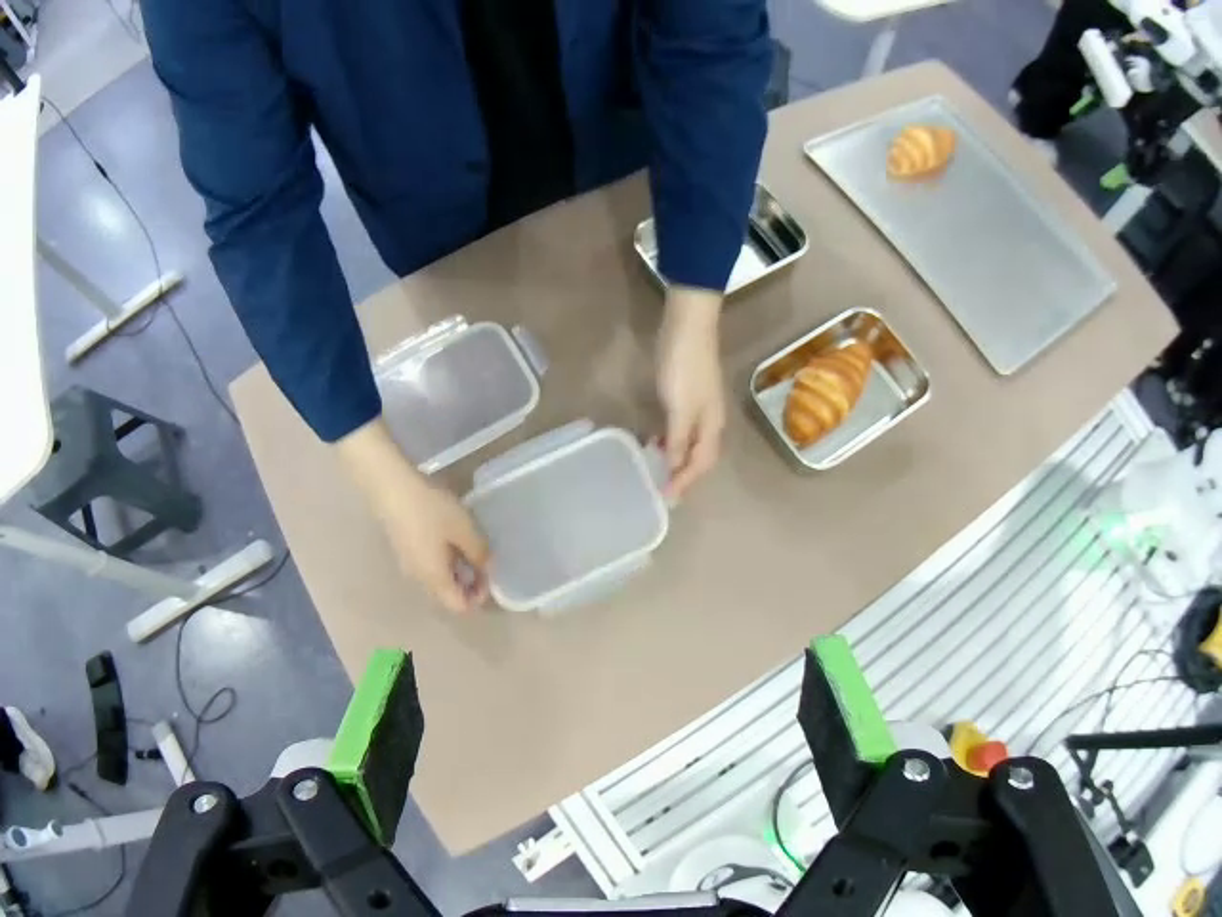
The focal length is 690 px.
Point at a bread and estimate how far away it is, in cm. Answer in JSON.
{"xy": [829, 383], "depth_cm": 69.4}
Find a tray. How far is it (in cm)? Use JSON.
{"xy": [1016, 277], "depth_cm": 79.7}
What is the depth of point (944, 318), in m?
0.776
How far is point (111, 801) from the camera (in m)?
1.356
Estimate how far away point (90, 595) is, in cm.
153.2
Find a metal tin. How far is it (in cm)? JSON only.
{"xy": [898, 386], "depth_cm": 73.8}
